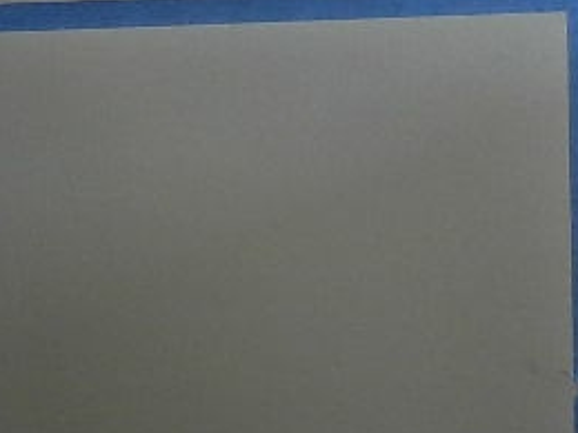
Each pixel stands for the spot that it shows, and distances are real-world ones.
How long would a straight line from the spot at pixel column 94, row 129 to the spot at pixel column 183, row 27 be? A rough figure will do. 5 centimetres
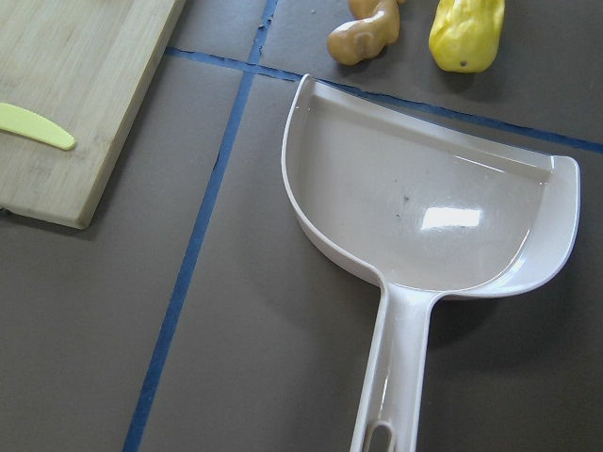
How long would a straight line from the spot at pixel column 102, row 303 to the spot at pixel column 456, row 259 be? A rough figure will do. 27 centimetres
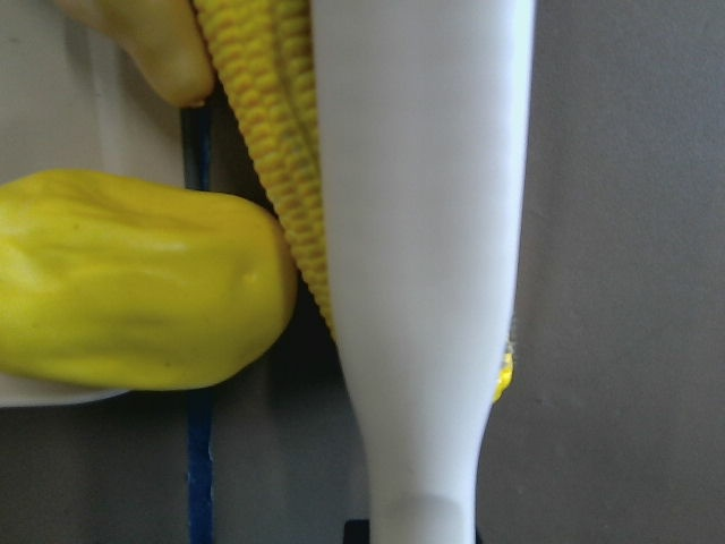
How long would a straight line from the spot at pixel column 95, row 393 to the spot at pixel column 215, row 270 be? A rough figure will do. 10 centimetres
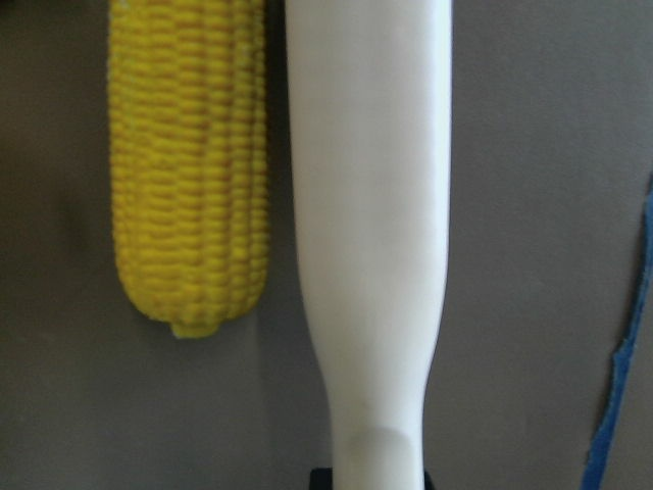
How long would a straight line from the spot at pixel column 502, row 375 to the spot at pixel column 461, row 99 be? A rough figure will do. 12 centimetres
